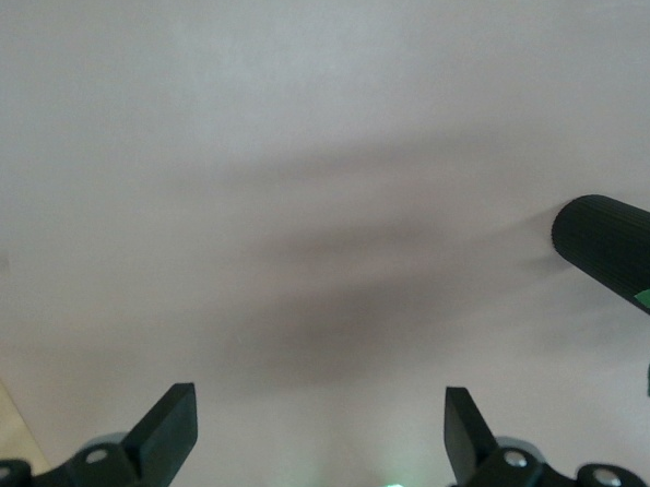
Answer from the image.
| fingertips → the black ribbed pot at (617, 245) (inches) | 15.7 |
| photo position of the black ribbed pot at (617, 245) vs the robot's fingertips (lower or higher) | higher |
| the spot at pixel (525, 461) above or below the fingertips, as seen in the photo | below |
